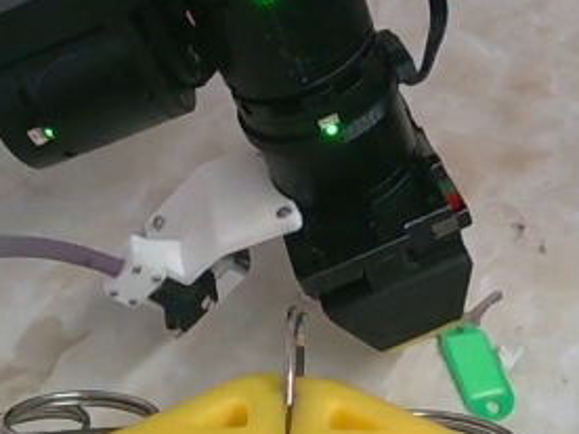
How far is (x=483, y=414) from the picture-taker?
0.370 metres

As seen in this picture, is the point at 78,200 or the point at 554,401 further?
the point at 78,200

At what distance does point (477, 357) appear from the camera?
0.382 metres

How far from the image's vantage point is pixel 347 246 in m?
0.294

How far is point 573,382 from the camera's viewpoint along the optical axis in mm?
381

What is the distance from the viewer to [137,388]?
0.376 meters

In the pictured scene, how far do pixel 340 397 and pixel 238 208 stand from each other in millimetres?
227

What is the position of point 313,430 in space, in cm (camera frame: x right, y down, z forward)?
(0.2, 2.0, 8.0)

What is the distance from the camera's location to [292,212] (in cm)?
30.2

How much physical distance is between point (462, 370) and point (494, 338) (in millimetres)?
28

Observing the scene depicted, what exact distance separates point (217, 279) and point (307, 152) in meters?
0.075

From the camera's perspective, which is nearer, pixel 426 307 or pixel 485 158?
pixel 426 307

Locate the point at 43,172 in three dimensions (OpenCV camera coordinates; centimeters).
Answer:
(-13.8, -2.5, 46.1)

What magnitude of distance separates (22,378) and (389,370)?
16.5cm

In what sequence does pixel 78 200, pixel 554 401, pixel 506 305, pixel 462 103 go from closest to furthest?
pixel 554 401, pixel 506 305, pixel 78 200, pixel 462 103

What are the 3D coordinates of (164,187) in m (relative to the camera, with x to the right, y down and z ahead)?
(-0.069, -0.017, 0.457)

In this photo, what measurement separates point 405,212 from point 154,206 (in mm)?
193

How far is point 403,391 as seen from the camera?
37.8 centimetres

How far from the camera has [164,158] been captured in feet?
1.545

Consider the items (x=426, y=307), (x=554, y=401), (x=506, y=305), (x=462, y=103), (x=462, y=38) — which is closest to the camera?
(x=426, y=307)

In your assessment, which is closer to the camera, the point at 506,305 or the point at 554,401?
the point at 554,401

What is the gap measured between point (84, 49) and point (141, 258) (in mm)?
89

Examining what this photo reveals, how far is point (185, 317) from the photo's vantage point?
12.91 inches
